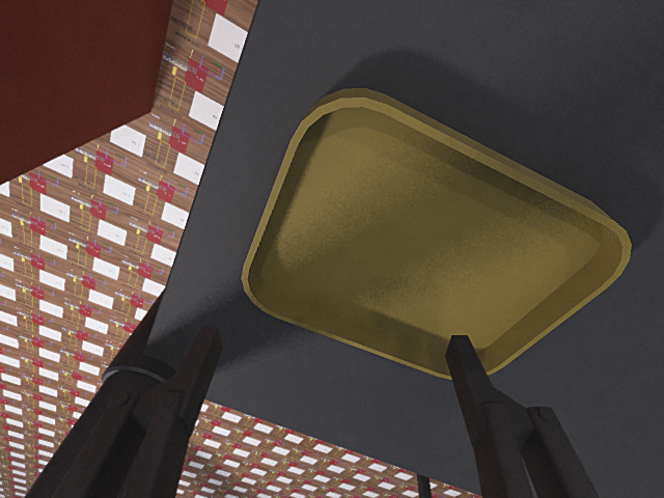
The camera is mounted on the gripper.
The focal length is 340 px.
Q: Would the gripper still be short of the tray at x=422, y=239 after advancing 28 centimetres in the direction it points? (Y/N)
A: N
Q: Determine if the end effector, advanced 7 centimetres along its pointing direction, would still be short of the spot at x=337, y=10. (Y/N)
A: Y
Q: For alignment with the tray at x=422, y=239, is a rightward move of the end effector required? (Y/N)
A: Y
